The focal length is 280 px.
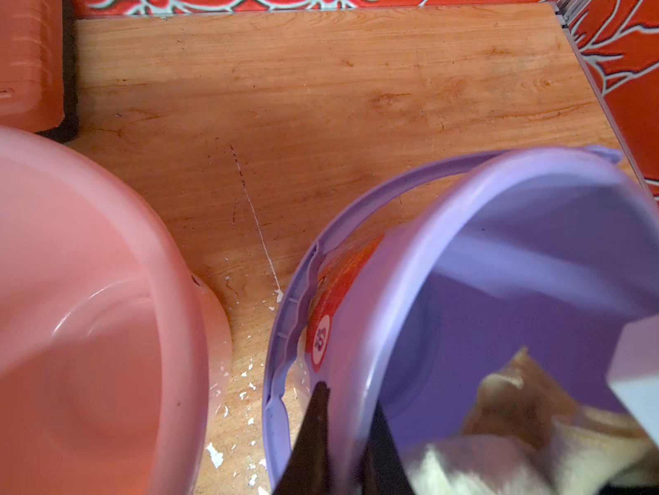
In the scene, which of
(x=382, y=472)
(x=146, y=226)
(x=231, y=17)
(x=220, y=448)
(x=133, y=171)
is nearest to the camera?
(x=382, y=472)

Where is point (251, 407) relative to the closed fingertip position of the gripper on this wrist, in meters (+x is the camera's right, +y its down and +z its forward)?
(-0.079, 0.093, 0.173)

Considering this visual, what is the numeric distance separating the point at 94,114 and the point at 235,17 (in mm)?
211

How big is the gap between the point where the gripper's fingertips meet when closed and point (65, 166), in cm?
13.9

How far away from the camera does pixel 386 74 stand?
0.381 meters

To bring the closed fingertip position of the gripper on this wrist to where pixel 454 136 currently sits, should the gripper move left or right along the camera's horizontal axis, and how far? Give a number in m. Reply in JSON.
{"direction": "right", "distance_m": 0.167}

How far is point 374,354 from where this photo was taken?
2.75 inches

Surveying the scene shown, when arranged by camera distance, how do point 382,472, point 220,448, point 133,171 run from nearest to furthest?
point 382,472 < point 220,448 < point 133,171

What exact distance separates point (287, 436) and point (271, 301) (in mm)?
134

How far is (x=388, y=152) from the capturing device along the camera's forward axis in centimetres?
35.2

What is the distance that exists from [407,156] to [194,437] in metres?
0.340

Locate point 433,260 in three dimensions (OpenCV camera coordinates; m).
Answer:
(0.028, 0.003, 0.074)

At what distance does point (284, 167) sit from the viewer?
0.331m

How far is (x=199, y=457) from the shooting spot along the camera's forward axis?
0.108 m

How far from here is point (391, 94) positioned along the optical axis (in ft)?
1.226

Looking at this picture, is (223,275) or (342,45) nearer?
(223,275)

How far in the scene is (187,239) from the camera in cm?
30.0

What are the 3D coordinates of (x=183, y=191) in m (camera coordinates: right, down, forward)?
(-0.159, -0.058, 0.311)

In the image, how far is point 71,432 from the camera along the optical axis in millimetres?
234

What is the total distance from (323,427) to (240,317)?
0.230 meters

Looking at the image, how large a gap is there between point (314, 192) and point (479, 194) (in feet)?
0.857

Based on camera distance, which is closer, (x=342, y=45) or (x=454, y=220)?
(x=454, y=220)

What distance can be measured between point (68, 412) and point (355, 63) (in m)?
0.464

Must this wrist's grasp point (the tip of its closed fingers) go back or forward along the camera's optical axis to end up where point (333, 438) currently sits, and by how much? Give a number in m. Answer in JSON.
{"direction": "back", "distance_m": 0.028}

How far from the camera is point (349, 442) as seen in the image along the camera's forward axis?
0.220ft

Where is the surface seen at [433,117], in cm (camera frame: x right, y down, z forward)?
(14.6, -16.9, 37.3)
